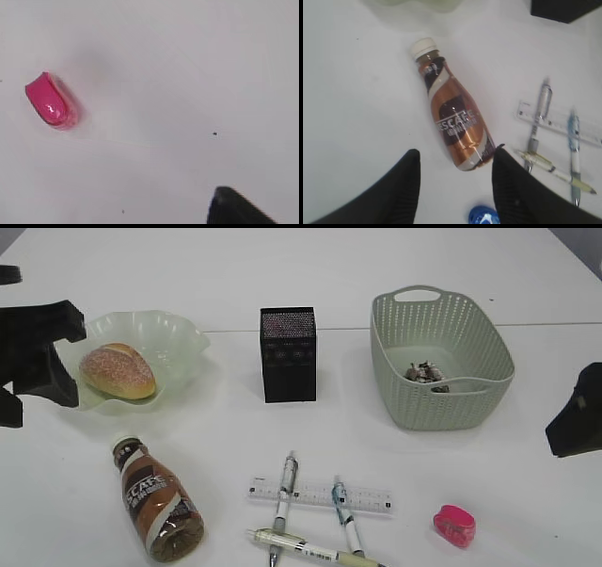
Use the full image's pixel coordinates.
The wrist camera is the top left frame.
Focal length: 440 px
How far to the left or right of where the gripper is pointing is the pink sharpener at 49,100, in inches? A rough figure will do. Left 1 in
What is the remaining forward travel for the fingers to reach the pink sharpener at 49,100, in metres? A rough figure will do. About 0.15 m
